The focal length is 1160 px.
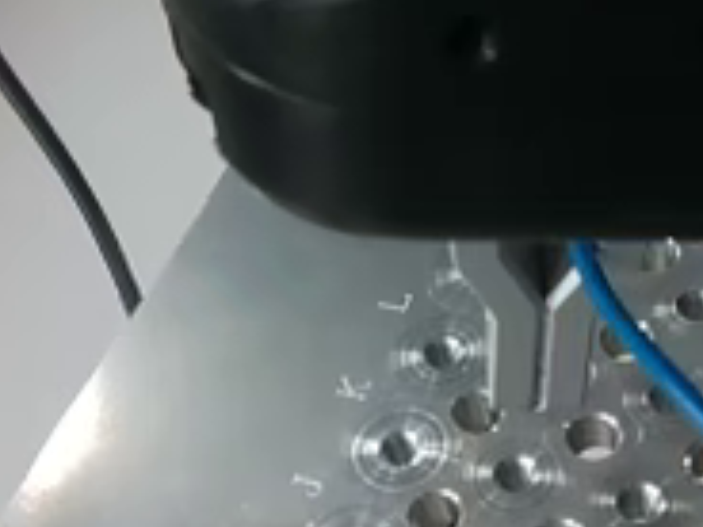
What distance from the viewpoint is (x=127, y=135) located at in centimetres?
135.3

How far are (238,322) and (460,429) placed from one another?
0.05 m

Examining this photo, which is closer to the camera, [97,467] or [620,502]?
[620,502]

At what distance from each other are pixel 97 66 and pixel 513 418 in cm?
133.7

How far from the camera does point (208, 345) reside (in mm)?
214

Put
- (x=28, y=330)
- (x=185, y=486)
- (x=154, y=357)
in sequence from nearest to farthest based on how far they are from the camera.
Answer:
1. (x=185, y=486)
2. (x=154, y=357)
3. (x=28, y=330)

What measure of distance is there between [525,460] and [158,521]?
0.199 ft

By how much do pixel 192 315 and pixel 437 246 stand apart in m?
0.05

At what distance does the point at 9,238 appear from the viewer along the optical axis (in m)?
1.26

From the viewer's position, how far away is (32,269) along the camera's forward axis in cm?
122.6

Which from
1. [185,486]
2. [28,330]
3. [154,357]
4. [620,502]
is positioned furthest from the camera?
[28,330]

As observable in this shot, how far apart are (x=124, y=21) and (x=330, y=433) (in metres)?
1.39

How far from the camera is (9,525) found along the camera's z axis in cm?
19.7

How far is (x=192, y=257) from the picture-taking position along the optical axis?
0.755 ft

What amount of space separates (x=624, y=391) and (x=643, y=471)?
15 millimetres

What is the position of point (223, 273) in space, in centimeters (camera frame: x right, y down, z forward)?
(-2.4, 0.2, 22.6)

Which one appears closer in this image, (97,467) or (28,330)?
(97,467)

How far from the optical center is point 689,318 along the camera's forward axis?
0.19 meters

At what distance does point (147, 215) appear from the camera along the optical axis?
1250mm

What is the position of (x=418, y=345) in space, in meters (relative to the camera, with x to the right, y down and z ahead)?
(0.012, 0.014, 0.204)

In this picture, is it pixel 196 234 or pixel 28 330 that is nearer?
pixel 196 234

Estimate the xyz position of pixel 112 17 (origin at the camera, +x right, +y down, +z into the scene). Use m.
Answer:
(-0.299, -0.310, 1.524)

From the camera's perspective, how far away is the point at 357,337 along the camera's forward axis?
0.683ft
